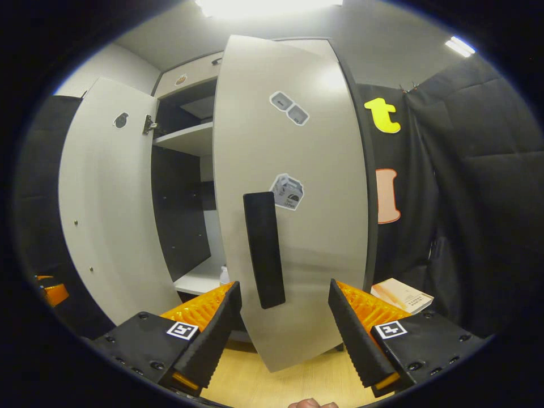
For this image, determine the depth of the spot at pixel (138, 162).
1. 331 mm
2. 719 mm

1

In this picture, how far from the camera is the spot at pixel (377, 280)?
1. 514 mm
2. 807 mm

2

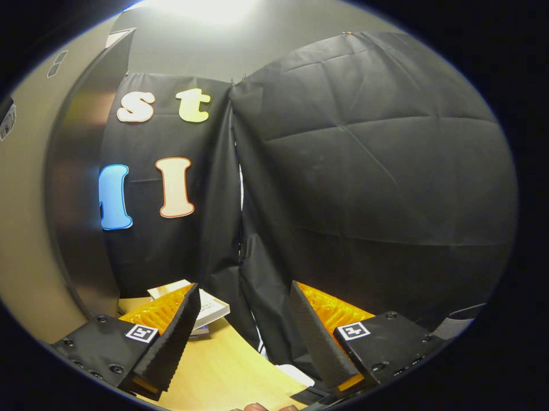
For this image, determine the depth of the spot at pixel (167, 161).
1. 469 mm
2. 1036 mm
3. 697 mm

3

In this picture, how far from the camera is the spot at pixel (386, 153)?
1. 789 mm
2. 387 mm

2

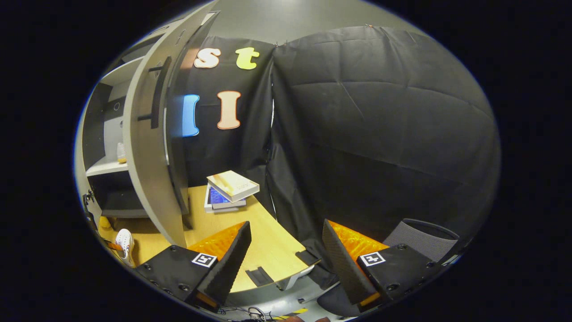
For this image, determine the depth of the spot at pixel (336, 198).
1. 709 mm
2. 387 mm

1

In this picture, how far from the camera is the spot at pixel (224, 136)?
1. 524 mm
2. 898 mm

2

